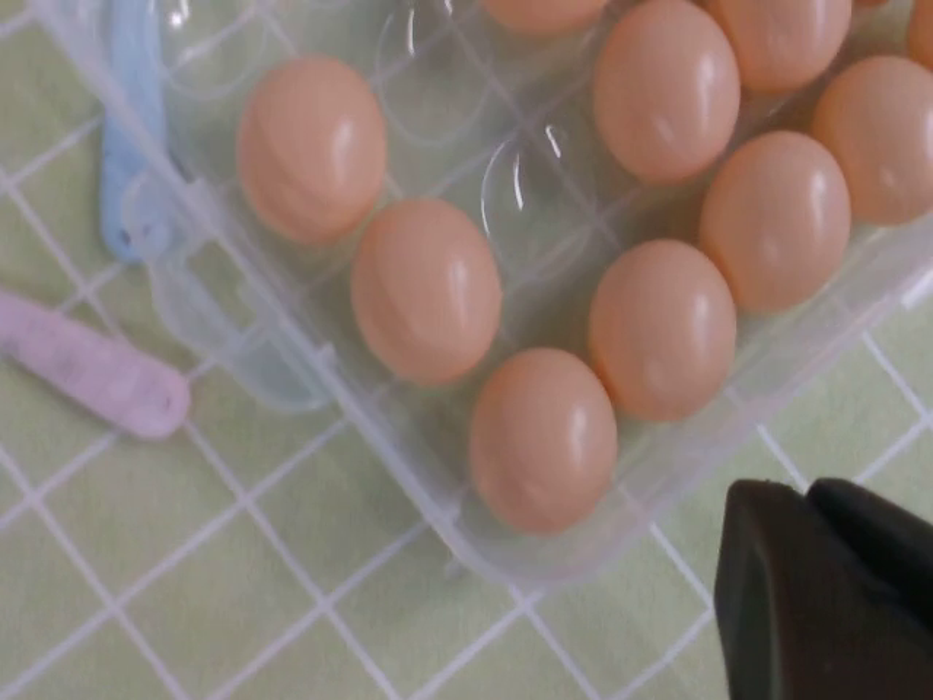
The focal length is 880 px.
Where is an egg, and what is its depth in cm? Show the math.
Pixel: (543, 430)
Edge pixels: (543, 349), (543, 534)
Span in the image = 534 - 349 = 185 px
Physical span ≈ 5.3 cm
Depth = focal length × physical span / span in the image = 880 × 5.3 / 185 = 25.2 cm
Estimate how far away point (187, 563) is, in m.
0.28
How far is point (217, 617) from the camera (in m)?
0.28
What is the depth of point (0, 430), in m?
0.28
